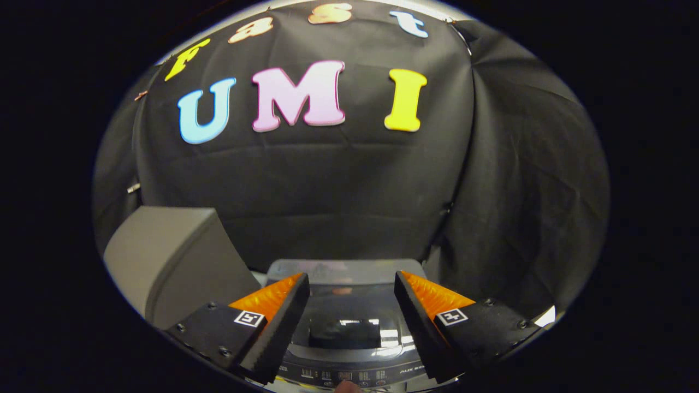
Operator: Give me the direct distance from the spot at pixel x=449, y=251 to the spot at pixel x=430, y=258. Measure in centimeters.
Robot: 18.0 centimeters.
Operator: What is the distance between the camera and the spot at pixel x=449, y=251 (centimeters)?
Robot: 86.9 centimeters.
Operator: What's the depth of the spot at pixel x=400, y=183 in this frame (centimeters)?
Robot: 77.0 centimeters.
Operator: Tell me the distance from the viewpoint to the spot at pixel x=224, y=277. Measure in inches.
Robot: 8.9 inches.
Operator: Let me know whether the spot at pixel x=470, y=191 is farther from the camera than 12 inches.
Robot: Yep.
